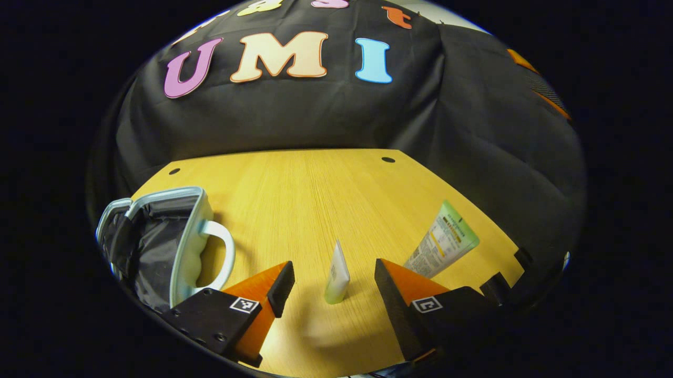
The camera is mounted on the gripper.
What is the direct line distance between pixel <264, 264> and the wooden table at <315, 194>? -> 201 millimeters
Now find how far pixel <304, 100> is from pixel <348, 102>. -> 163 millimeters
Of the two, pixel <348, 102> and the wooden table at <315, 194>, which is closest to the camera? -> the wooden table at <315, 194>
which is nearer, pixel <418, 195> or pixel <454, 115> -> pixel <418, 195>
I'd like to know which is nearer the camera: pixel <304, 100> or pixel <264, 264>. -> pixel <264, 264>
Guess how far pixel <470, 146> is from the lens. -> 545 millimeters
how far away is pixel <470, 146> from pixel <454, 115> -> 171 millimeters
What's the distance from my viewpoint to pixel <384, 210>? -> 327 millimeters
